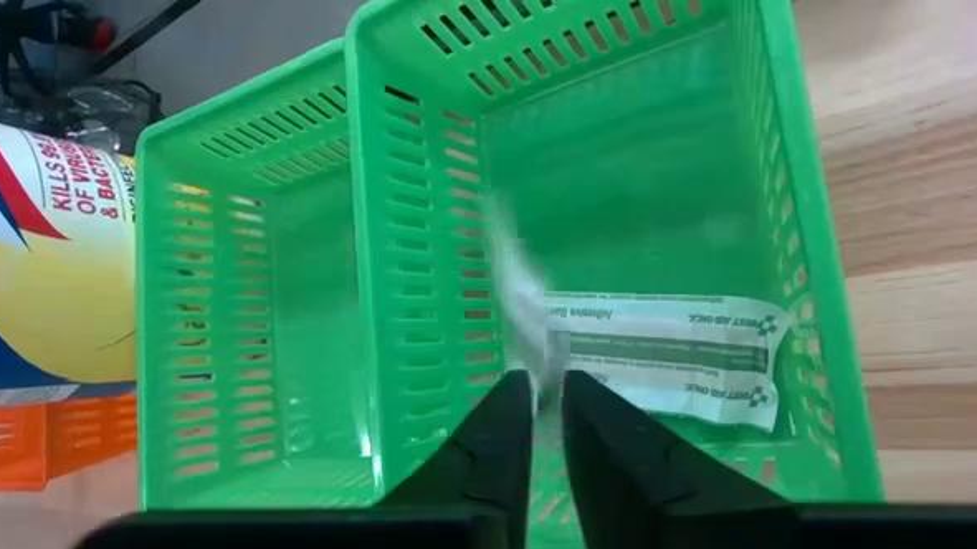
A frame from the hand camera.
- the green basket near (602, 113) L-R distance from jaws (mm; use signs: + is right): 23
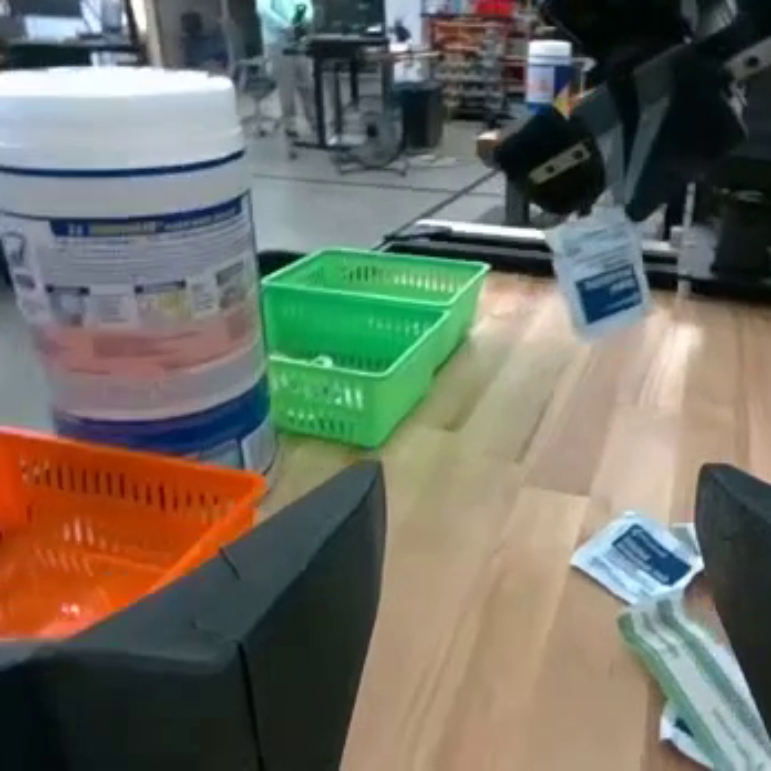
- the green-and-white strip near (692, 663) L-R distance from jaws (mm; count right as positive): 74
